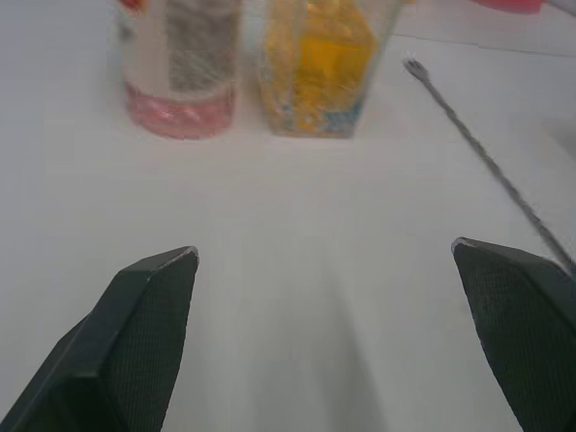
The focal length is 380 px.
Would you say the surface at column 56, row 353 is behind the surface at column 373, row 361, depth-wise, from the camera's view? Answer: No
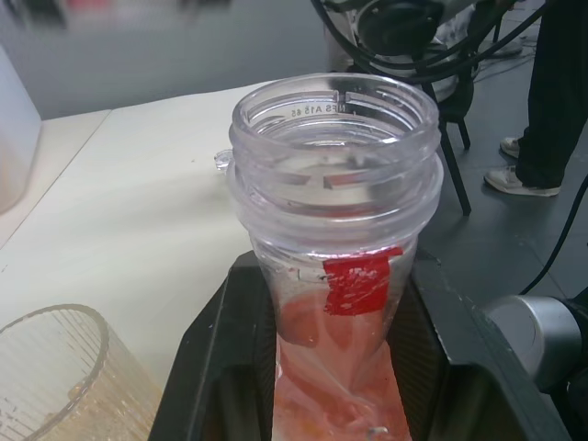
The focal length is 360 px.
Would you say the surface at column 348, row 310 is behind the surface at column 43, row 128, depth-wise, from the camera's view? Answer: No
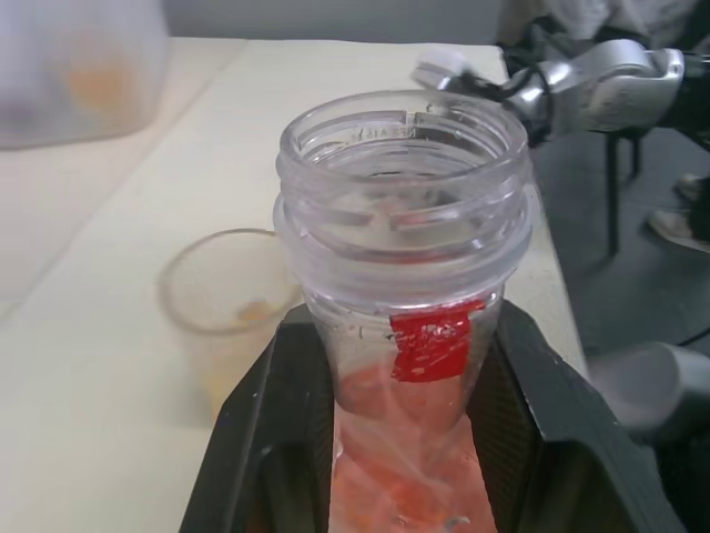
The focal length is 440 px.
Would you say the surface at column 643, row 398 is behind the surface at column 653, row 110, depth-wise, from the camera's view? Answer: Yes
